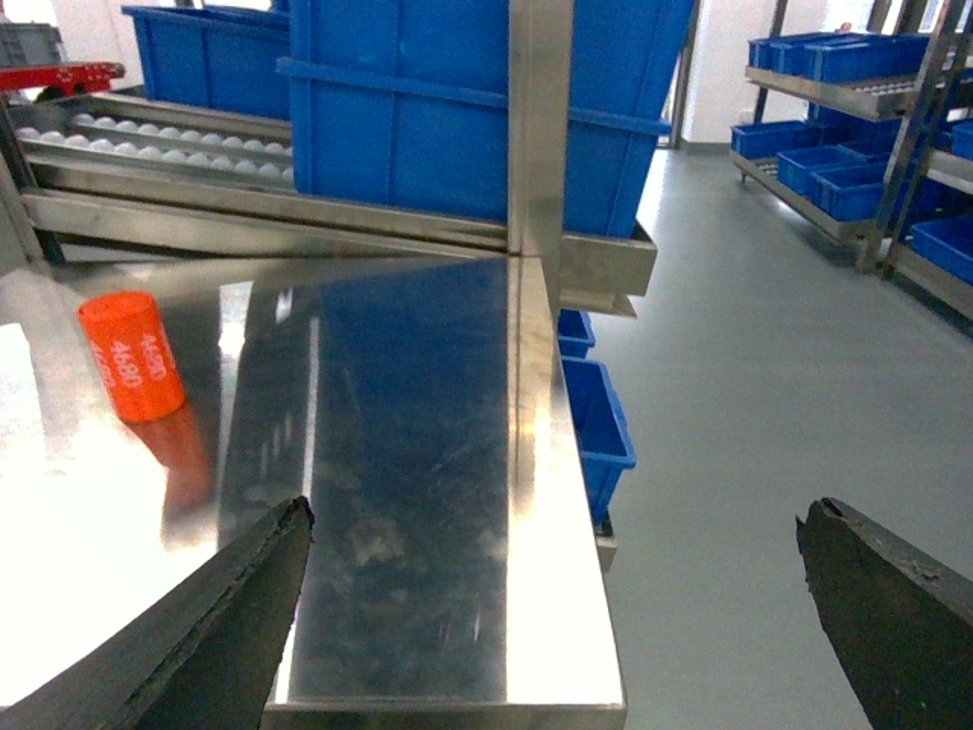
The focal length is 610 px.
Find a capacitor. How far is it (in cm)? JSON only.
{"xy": [134, 356], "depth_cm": 41.1}
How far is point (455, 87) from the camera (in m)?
0.722
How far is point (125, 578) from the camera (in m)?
0.313
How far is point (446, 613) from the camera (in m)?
0.294
